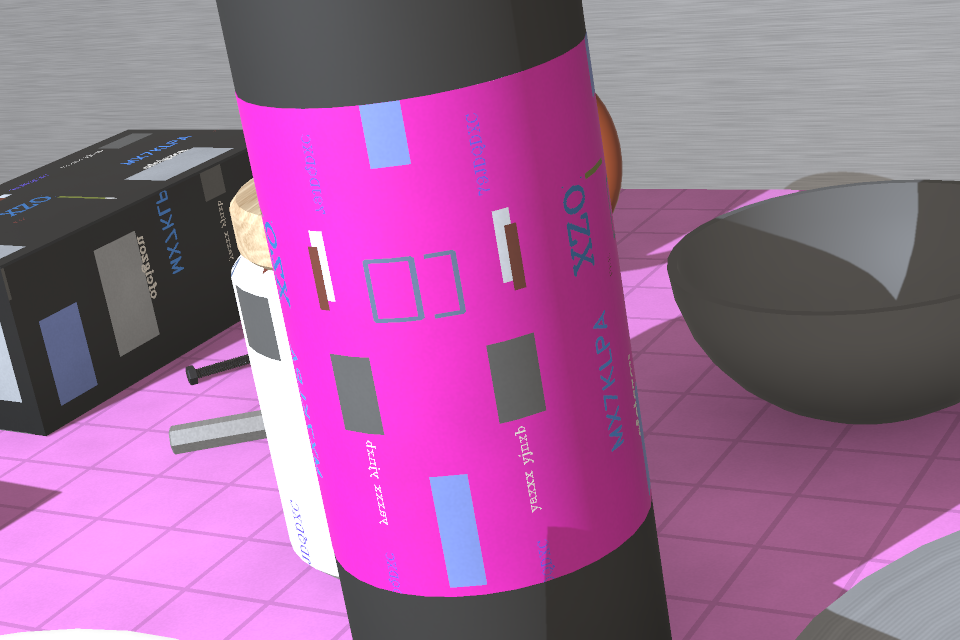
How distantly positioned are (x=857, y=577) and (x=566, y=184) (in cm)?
14.3

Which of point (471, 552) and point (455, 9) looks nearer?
point (455, 9)

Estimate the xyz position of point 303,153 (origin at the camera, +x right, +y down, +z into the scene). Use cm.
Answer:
(-3.5, -3.3, 35.2)

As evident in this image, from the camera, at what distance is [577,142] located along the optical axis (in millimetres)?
362

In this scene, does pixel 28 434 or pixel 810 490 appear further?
pixel 28 434

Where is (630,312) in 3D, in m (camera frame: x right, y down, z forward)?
(0.055, -0.003, 0.636)

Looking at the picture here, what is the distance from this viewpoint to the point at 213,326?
68.3 cm

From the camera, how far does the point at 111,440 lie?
602 millimetres

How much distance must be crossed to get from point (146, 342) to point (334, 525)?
0.274 m

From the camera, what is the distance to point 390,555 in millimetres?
382

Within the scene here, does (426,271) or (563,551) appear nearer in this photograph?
(426,271)

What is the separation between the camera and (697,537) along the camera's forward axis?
0.470 meters

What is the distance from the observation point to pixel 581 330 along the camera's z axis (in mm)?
370

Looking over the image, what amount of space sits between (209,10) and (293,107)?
722mm

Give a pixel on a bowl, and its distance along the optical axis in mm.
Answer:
[832, 272], 578 mm

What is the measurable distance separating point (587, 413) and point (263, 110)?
9.4 centimetres

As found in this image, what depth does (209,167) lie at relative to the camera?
67.6 cm

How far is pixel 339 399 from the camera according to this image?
0.373 meters
